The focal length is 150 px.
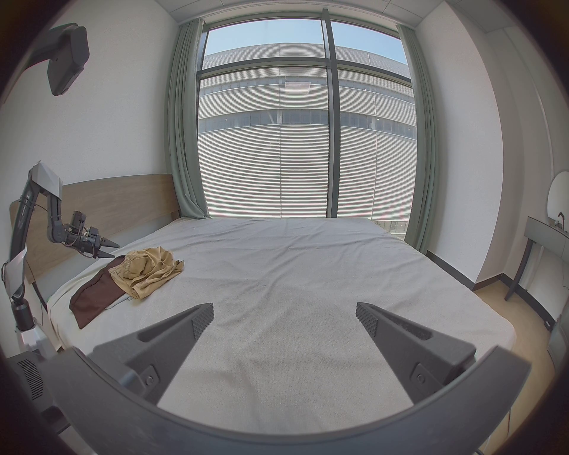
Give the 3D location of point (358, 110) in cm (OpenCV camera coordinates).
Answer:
(72.5, -113.7, 118.6)

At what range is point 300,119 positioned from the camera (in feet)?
4.339

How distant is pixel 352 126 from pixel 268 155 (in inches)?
33.89

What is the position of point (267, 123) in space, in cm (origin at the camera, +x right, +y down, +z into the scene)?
(-16.1, -101.7, 132.4)

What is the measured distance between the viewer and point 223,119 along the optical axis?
50.86 inches

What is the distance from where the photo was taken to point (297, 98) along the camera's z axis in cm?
125.4

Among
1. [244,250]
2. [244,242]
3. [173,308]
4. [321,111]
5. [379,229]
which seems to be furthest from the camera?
[321,111]

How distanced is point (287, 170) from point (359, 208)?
814 millimetres

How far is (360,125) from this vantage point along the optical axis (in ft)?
4.024

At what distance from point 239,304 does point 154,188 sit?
53.66 inches

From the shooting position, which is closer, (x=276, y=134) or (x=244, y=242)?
(x=244, y=242)

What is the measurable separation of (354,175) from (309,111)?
2.551 feet

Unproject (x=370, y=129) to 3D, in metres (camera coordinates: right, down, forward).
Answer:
(0.849, -0.964, 1.227)

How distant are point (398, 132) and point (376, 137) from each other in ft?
0.949

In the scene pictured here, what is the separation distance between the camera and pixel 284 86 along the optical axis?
3.972 ft

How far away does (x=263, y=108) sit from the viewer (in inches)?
50.36

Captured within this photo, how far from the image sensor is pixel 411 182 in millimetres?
1325

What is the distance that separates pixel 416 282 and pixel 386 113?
1632 mm

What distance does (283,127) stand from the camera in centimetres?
134.2

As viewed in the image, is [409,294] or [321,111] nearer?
[409,294]

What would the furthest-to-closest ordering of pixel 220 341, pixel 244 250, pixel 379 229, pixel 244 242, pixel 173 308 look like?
pixel 379 229, pixel 244 242, pixel 244 250, pixel 173 308, pixel 220 341

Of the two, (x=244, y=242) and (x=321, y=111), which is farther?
(x=321, y=111)

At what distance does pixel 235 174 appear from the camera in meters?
1.450
